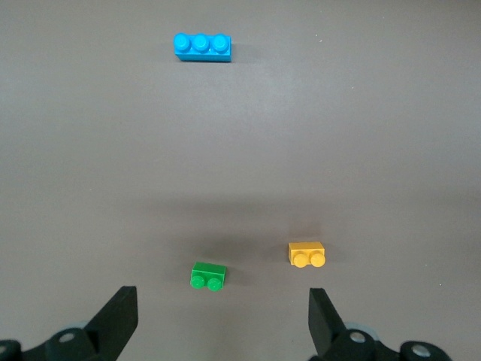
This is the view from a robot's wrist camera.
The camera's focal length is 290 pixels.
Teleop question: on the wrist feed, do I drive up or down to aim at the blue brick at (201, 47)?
Up
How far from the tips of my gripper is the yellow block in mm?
402 millimetres
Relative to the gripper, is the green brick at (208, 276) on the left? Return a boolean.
True
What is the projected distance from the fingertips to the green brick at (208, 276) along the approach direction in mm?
371 millimetres
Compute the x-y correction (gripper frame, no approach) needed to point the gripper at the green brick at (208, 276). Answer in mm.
Left: 55 millimetres / down: 145 millimetres
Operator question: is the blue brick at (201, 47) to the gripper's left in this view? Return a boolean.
True
